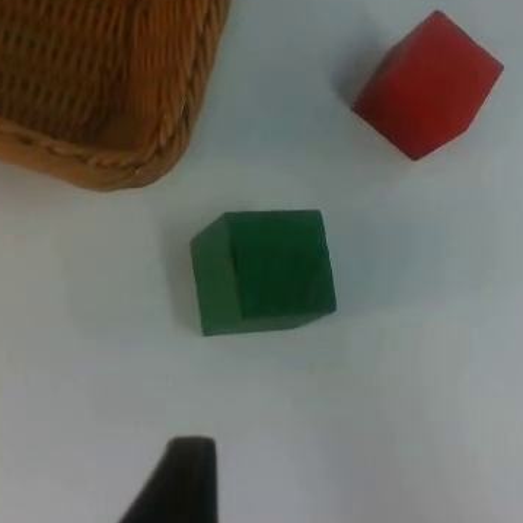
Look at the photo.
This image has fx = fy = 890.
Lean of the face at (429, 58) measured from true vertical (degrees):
88°
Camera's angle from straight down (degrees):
28°
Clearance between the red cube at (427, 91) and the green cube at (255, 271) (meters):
0.091 m
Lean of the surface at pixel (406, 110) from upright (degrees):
3°
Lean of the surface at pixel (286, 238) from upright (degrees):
90°
